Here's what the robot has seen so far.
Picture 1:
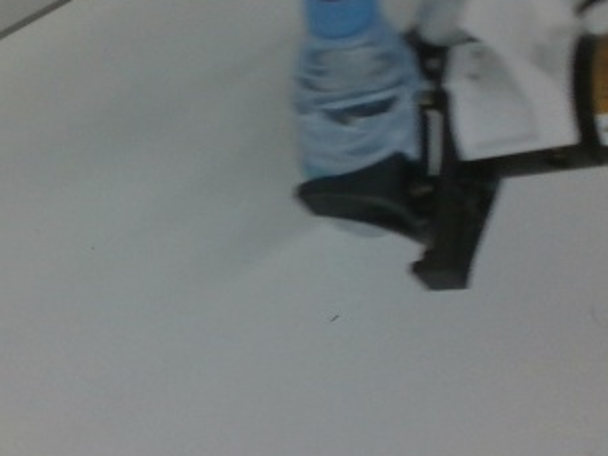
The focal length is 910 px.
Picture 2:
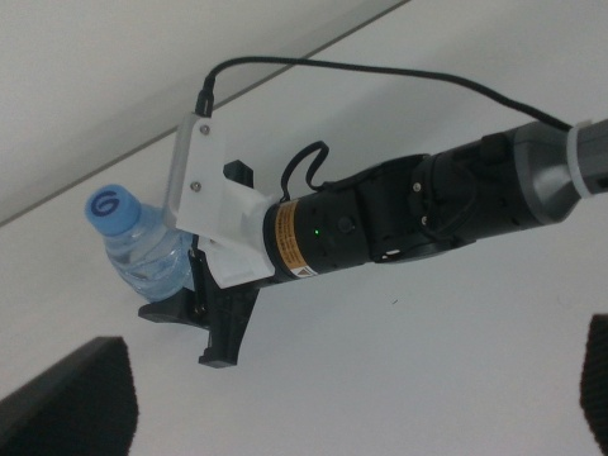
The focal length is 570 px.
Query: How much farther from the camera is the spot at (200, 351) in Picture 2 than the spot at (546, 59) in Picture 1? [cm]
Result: 14.6 centimeters
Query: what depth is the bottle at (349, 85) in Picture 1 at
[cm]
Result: 38.2 centimeters
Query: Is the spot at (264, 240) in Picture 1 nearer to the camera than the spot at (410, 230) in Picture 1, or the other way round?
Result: The spot at (410, 230) in Picture 1
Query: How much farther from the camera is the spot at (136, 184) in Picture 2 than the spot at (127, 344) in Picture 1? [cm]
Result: 10.1 centimeters
